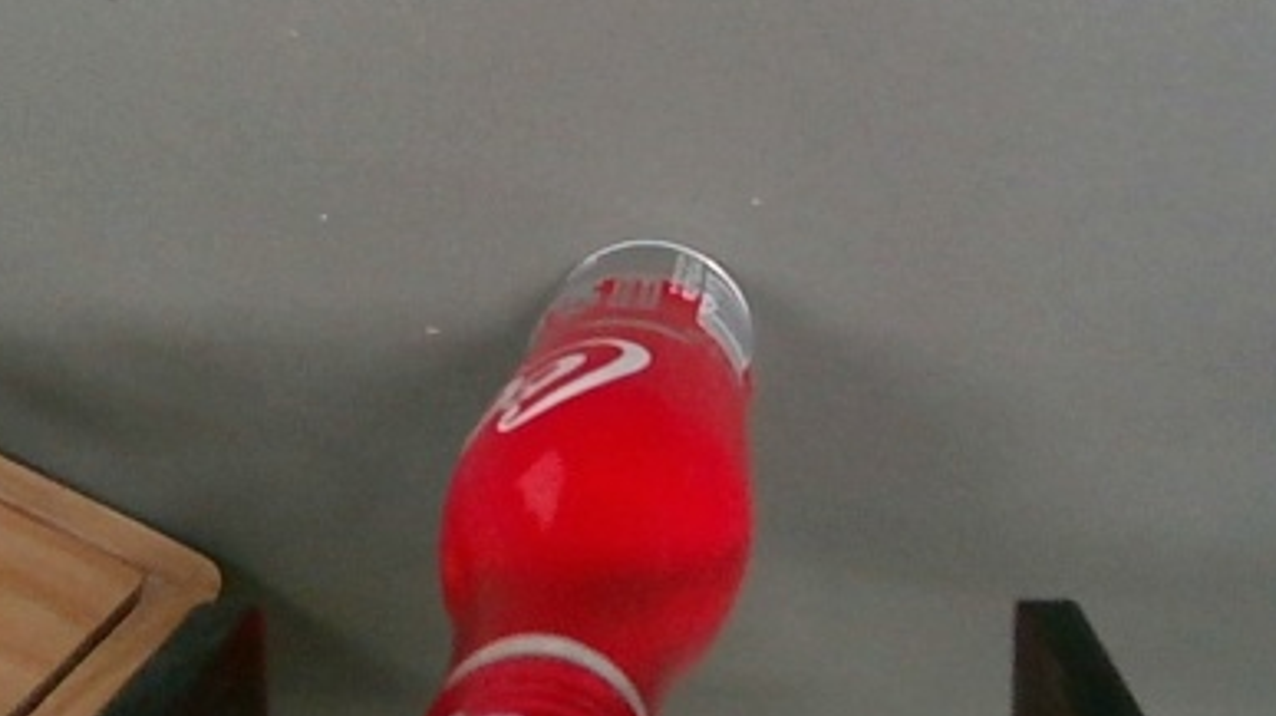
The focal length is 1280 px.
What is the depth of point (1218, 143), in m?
0.310
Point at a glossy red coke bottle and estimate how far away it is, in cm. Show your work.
Location: (598, 519)
Edges: (441, 572), (724, 619)
Apparent size = sqrt((724 - 441)**2 + (619 - 572)**2) = 287 px
Actual size ~ 4.5 cm
Distance from the camera = focal length * actual size / apparent size = 1280 * 4.5 / 287 = 20.1 cm
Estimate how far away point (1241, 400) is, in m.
0.322
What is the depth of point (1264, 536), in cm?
32.8
